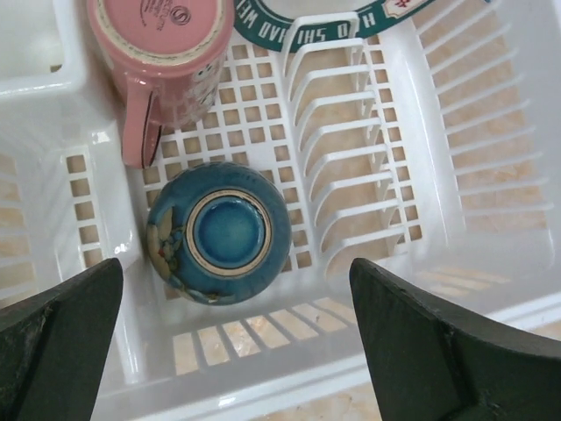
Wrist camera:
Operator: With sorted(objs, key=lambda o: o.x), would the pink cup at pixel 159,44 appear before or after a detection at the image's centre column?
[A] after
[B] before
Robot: B
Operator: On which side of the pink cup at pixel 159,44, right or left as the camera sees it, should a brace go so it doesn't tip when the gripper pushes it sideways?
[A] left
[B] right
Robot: A
